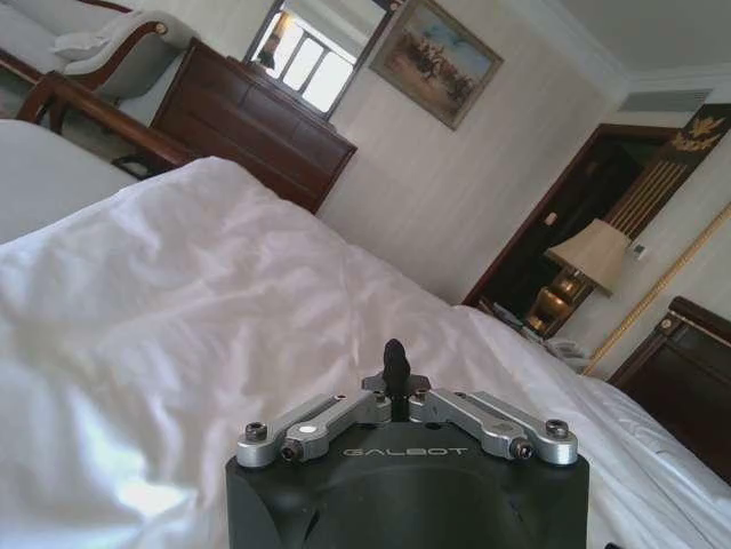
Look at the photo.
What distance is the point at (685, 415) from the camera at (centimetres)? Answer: 188
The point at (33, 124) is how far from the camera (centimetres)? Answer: 131
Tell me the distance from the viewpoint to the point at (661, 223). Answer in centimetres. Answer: 255
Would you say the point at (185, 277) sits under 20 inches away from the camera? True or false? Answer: false
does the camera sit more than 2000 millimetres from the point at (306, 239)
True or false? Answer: false
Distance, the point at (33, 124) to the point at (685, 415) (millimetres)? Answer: 2601
